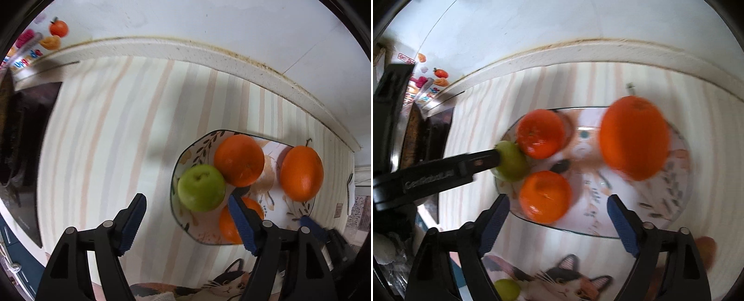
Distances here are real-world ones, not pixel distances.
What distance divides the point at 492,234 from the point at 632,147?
122 mm

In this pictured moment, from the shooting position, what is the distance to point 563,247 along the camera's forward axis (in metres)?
0.178

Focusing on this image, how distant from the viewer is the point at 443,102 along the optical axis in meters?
0.446

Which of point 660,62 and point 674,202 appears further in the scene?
point 660,62

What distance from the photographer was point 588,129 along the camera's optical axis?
0.637 feet

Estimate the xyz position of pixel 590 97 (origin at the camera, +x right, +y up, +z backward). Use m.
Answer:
(0.050, 0.085, -0.214)

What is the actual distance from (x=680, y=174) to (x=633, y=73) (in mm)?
174

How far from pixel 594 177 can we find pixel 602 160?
0.025 m

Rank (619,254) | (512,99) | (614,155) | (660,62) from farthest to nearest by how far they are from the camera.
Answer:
(512,99)
(660,62)
(619,254)
(614,155)

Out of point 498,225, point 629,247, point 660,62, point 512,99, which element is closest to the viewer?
point 629,247

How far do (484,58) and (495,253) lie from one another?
0.430 metres

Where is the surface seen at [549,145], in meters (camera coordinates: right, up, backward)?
(-0.010, 0.005, -0.169)

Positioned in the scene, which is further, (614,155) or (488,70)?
(488,70)

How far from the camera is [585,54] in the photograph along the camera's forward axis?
0.216m

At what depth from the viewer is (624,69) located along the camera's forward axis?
0.664 feet

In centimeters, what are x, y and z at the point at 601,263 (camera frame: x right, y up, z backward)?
(6.2, -16.0, -15.3)

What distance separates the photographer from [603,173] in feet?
0.582

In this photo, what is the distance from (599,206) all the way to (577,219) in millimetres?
33

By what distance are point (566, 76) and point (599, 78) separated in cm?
6.1

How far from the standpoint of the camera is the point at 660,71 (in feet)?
0.583

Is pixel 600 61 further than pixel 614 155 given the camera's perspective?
Yes

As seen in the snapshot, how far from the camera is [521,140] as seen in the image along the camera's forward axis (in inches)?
6.77

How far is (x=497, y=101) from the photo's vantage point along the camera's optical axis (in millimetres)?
290
